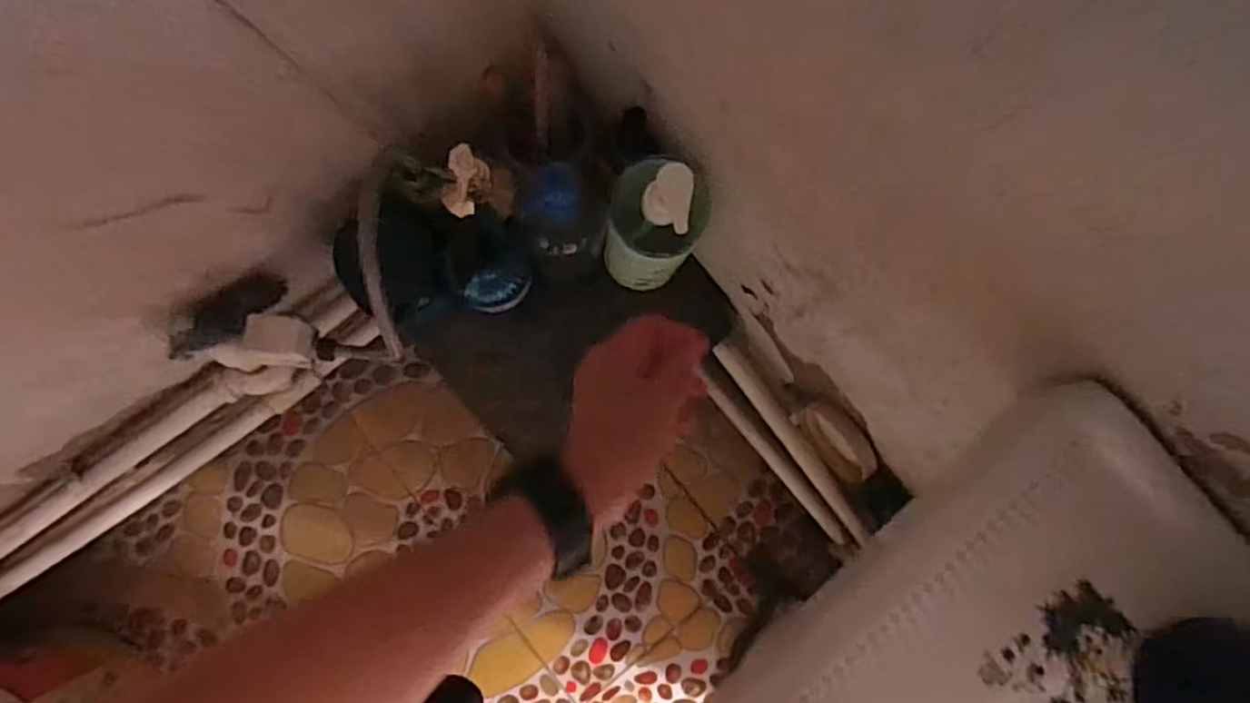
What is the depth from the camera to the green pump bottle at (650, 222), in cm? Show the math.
Edge pixels: (655, 155), (655, 289)
Actual size across the view ≈ 12.1 cm
Apparent size = 289 - 155 = 134 px
Focal length ≈ 720 px
Depth = focal length · actual size / apparent size = 720 · 12.1 / 134 = 65.0 cm
